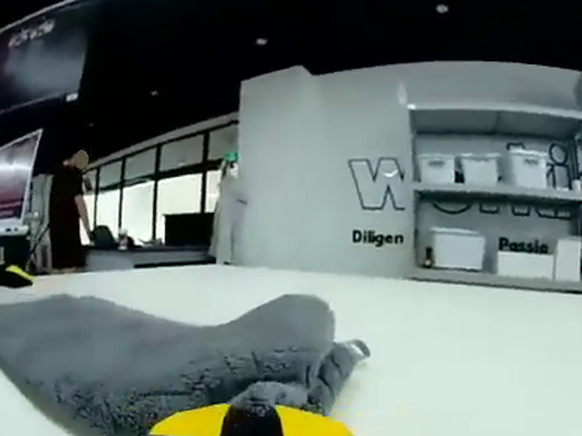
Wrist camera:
If I'm looking through this camera, how far away is the spot at 251,250? Roughly 3.03 m.
Depth order question: does the spot at 374,185 come after the spot at 383,304 going away from the camera? (Y/N) Y.
Compare the depth of the spot at 456,170 and the spot at 351,149. Which is farther? The spot at 351,149.
Give the depth of the spot at 395,223 relative to the camera. Roughly 2.60 m.
